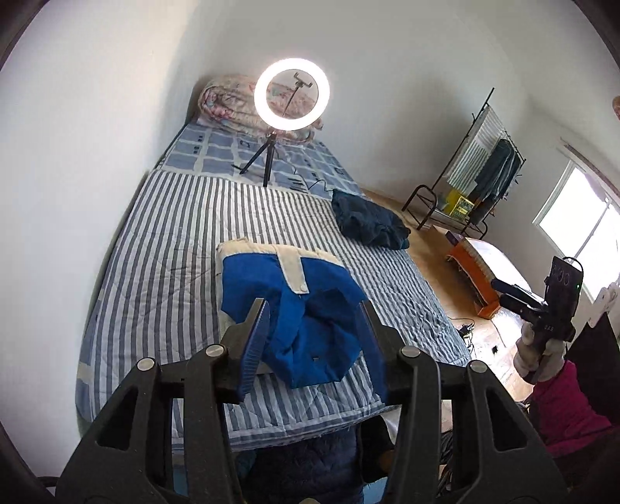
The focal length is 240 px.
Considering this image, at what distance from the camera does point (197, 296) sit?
431 millimetres

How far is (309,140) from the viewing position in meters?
1.456

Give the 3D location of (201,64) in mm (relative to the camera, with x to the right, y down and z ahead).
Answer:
(-571, -948, 880)

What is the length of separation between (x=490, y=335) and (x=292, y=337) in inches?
79.00

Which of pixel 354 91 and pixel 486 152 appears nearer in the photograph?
pixel 354 91

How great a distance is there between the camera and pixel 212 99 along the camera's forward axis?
3.429 feet

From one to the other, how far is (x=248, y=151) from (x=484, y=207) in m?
2.950

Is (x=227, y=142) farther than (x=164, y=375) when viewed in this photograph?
Yes

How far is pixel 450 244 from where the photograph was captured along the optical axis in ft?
7.103

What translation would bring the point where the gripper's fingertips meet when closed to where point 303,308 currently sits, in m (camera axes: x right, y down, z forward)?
(-0.013, 0.079, 0.291)

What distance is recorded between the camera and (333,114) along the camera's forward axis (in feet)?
5.974

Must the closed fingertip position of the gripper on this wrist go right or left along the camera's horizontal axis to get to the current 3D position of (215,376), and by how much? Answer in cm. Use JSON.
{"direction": "left", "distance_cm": 3.1}

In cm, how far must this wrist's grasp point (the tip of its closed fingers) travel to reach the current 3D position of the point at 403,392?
7.8

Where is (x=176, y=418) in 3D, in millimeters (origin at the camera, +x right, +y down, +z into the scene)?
(-214, 274, 258)

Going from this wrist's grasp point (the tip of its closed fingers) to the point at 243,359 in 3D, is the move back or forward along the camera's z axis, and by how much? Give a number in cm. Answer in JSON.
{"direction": "back", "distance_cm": 5.8}

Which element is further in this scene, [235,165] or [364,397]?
[235,165]

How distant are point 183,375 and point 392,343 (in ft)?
0.246

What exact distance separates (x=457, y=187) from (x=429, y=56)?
1.489m

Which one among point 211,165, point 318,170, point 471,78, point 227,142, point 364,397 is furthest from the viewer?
point 471,78

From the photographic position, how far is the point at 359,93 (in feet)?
5.648

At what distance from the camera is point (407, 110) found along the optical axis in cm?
191.9

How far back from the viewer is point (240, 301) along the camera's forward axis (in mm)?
383

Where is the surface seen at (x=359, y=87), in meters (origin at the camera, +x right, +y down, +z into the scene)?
(0.411, -1.345, 1.674)

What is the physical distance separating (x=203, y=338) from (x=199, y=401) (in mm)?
381

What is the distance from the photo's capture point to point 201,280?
46.1 centimetres

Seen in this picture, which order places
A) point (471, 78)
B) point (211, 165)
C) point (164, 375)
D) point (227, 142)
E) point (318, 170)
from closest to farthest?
point (164, 375) → point (211, 165) → point (227, 142) → point (318, 170) → point (471, 78)

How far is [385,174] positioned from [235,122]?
1747 mm
